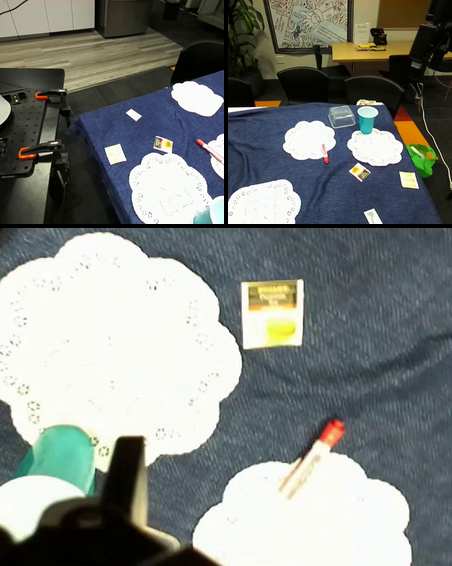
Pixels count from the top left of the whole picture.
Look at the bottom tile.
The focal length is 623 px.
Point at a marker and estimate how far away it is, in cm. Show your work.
Location: (312, 462)
Edges: (283, 496), (340, 420)
Apparent size = sqrt((340 - 283)**2 + (496 - 420)**2) = 95 px
Actual size ~ 10.1 cm
Depth = focal length * actual size / apparent size = 623 * 10.1 / 95 = 66.2 cm
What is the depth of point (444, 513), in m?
0.693
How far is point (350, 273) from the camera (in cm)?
57.3
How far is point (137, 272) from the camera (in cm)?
56.2
